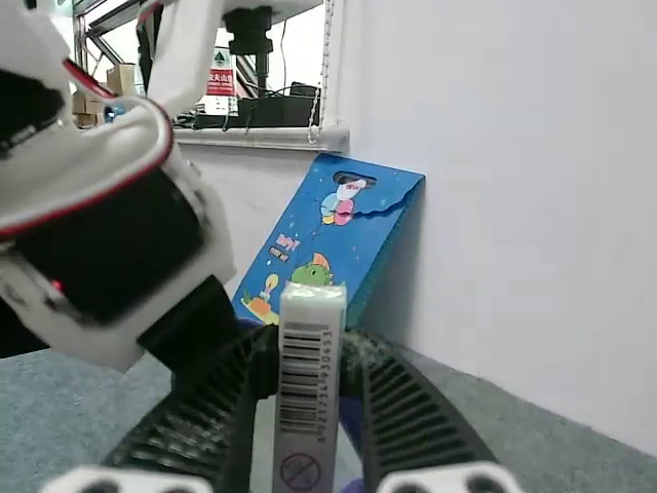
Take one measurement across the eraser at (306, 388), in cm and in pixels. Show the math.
Actual size ≈ 1.5 cm
Edges: (278, 387), (338, 391)
Apparent size = sqrt((338 - 278)^2 + (391 - 387)^2) = 60 px
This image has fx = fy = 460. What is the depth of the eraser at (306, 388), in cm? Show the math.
Depth = focal length * actual size / apparent size = 460 * 1.5 / 60 = 11.5 cm
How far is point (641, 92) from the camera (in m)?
0.382
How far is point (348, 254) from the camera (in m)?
0.549
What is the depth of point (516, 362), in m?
0.484
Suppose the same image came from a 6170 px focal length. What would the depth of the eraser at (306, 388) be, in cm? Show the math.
Depth = focal length * actual size / apparent size = 6170 * 1.5 / 60 = 154.2 cm
